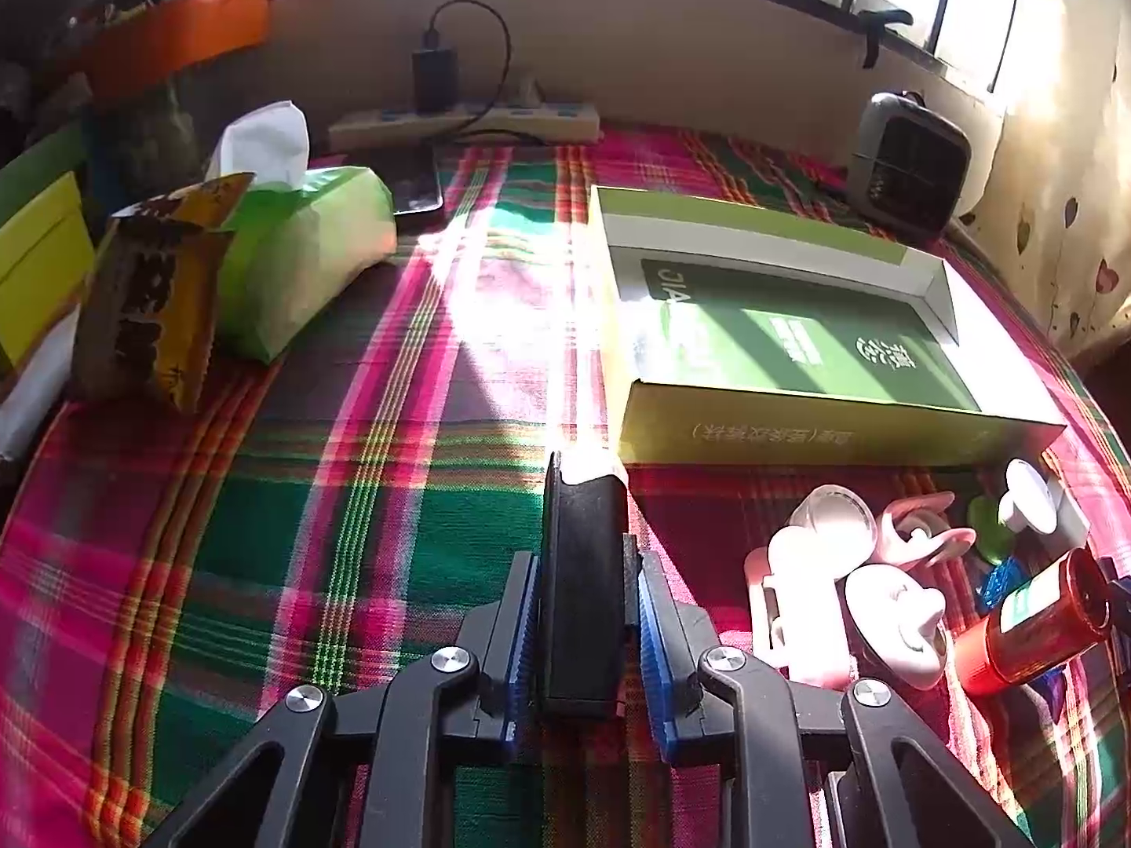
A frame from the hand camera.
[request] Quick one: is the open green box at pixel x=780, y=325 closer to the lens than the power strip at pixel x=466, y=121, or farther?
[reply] Closer
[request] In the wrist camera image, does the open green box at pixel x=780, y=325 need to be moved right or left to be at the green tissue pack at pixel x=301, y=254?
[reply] Left
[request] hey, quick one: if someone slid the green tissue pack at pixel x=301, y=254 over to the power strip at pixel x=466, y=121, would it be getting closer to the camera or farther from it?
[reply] Farther
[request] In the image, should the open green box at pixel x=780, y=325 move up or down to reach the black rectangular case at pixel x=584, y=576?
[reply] Down
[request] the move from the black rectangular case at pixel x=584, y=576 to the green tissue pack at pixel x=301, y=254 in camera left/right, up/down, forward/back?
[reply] Left 11.5cm; up 10.6cm; forward 6.1cm
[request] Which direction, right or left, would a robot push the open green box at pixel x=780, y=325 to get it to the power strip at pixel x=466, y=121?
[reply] Left
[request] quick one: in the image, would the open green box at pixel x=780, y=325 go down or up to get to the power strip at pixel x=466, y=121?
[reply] Up
